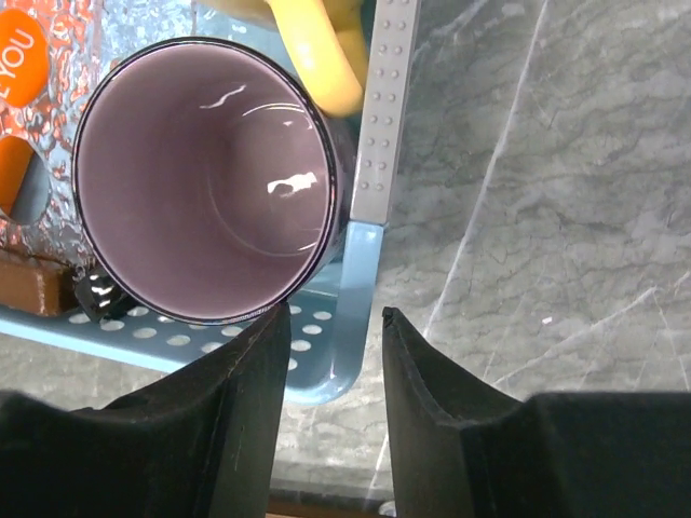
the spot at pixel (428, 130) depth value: 21.1 cm
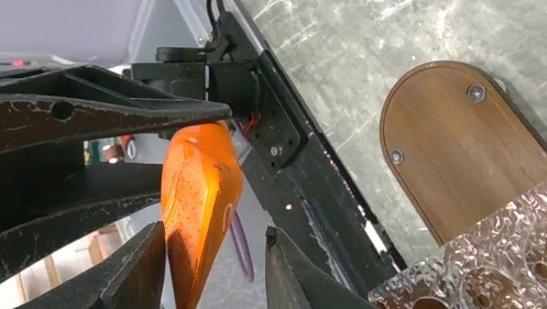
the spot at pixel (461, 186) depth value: 34.6 cm
